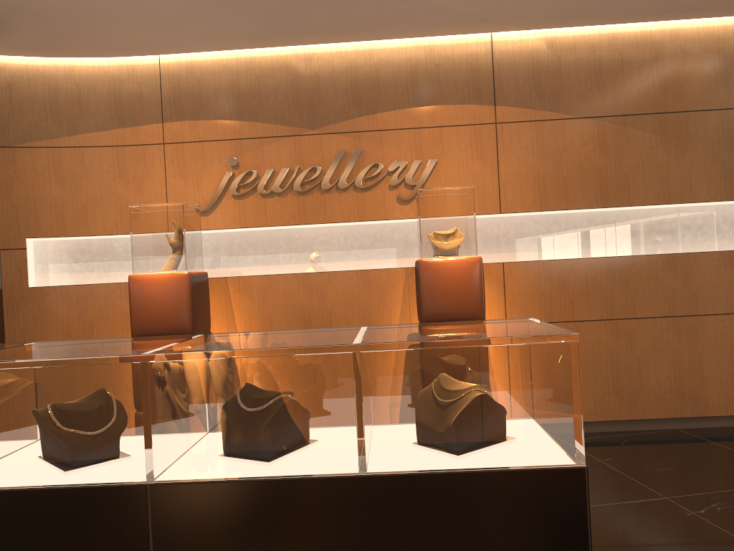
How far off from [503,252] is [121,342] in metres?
3.64

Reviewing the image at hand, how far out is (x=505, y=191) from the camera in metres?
5.25

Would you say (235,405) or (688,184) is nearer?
(235,405)

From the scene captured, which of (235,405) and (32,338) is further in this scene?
(32,338)

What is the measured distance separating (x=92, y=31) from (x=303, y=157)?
71.4 inches

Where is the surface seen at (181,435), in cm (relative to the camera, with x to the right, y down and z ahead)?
(-53, 46, 183)

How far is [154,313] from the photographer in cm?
454

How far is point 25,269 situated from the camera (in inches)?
205

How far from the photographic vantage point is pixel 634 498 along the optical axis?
12.4 ft

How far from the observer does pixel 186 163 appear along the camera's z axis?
536 cm

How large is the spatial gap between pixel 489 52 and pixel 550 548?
14.3 ft

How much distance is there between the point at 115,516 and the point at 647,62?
5.13 m

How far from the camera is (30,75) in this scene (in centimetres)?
523

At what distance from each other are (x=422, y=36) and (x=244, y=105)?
1.58m

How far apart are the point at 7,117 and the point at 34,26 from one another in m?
0.97

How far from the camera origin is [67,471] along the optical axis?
72.8 inches

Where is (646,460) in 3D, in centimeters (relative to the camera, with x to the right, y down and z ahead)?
(197, 130, 447)

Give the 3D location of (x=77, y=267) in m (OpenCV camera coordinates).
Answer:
(-2.42, -0.07, 5.31)

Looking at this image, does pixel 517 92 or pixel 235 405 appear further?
pixel 517 92

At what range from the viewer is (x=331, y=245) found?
5.31 metres

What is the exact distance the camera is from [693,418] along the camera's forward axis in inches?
207
